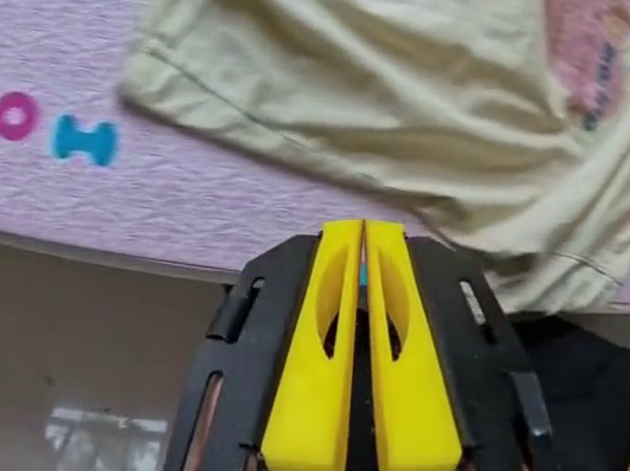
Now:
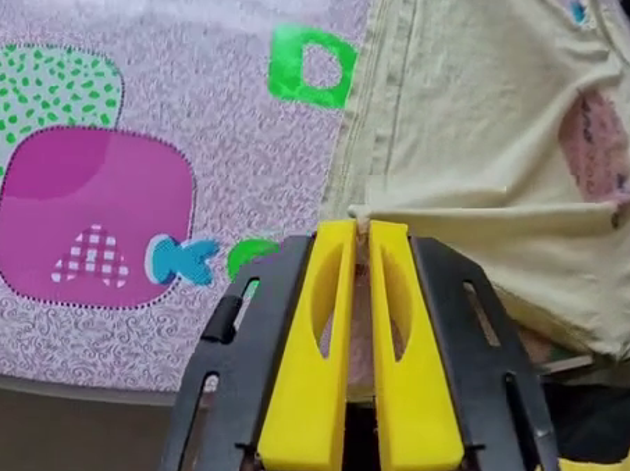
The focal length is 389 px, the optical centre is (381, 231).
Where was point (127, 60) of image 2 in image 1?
out of view
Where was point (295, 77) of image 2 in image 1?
out of view
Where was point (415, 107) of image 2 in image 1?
out of view
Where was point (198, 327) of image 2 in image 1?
out of view
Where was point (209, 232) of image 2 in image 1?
out of view
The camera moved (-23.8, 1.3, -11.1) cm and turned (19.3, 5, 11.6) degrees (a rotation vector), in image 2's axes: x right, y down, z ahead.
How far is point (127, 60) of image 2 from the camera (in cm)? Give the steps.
Same point in image 1: out of view, so can't triangulate
Estimated depth ≈ 24.7 cm
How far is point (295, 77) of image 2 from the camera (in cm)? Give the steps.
Same point in image 1: out of view, so can't triangulate
Estimated depth ≈ 30.6 cm
